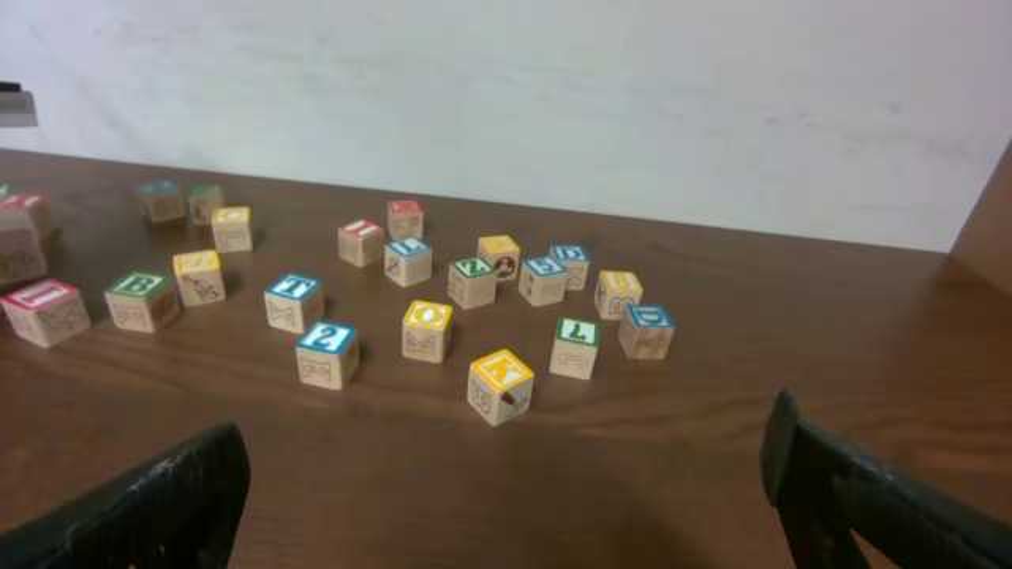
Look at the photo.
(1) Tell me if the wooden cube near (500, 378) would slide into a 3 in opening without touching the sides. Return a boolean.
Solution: True
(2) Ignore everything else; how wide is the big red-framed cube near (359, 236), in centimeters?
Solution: 3.8 cm
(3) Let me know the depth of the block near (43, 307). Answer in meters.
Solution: 0.326 m
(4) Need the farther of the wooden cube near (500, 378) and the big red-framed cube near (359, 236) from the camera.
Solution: The big red-framed cube
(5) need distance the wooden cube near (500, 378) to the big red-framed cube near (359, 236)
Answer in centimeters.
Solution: 20.9 cm
